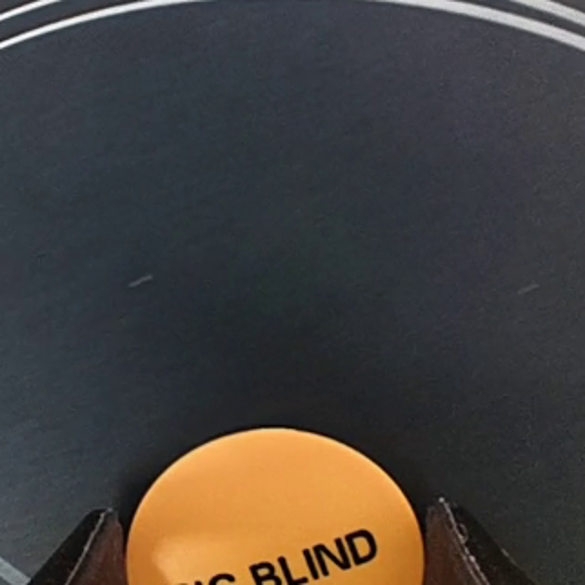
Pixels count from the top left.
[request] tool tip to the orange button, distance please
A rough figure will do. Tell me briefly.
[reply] Measured from the fingertips, the orange button is 6 mm away.
